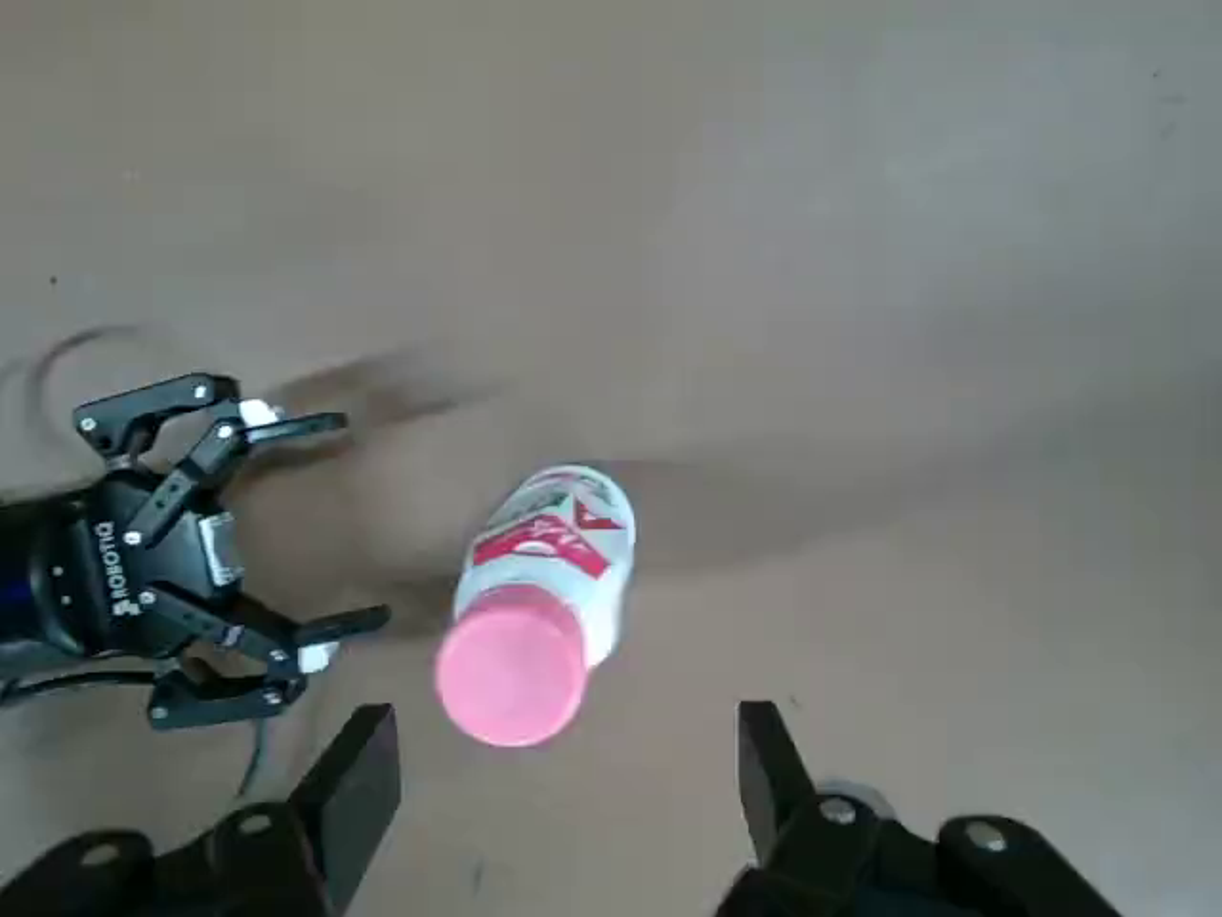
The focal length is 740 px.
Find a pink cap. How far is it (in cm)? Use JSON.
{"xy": [510, 660], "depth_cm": 19.0}
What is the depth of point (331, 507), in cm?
39.6
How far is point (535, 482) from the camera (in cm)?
35.3
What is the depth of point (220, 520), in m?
0.31
